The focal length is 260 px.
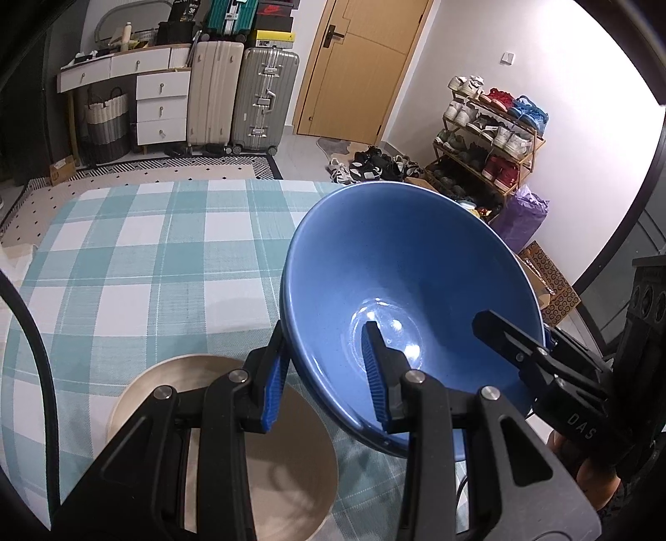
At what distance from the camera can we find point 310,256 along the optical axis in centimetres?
14.2

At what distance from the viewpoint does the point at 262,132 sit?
5.933 ft

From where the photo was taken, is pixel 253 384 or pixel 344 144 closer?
pixel 253 384

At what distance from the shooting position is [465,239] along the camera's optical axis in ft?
0.622

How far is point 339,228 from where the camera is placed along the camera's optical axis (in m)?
0.166

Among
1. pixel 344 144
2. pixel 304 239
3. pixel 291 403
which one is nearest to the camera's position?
pixel 304 239

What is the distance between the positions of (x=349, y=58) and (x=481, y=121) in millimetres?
1489

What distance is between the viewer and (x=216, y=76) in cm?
129.9

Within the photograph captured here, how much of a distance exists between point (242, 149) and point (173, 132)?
60.9 cm

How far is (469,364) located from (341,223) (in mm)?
144

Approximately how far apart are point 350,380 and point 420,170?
2.506m

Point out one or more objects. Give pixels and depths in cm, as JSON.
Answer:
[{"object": "checked tablecloth", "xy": [137, 266], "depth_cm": 33.3}]

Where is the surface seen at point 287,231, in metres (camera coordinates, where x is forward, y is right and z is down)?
(0.490, -0.075, -0.056)

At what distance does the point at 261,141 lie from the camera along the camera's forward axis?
1.867 m

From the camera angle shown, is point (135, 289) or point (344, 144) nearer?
point (135, 289)

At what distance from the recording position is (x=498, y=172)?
58.61 inches

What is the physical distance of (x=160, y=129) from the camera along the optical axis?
4.706 ft

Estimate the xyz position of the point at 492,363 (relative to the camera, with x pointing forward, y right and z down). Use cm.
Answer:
(14.8, 12.5, 7.8)
